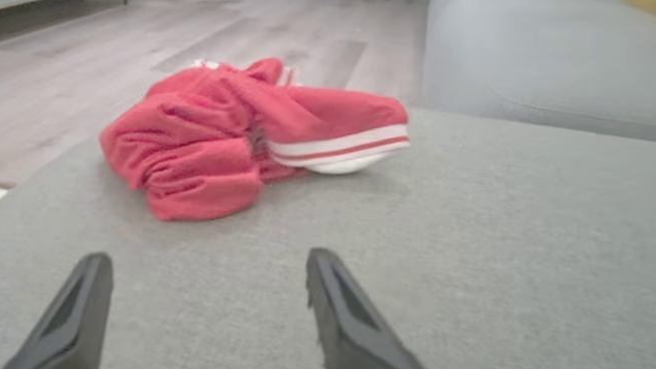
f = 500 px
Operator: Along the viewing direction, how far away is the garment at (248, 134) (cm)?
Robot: 33.6 cm
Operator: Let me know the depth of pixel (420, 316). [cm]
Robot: 25.9 cm
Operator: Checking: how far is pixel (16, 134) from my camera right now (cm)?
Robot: 120.1 cm
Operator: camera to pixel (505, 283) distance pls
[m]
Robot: 0.289 m
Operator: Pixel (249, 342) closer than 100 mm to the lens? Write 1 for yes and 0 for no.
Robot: 0
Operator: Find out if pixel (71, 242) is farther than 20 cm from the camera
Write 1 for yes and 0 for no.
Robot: 1
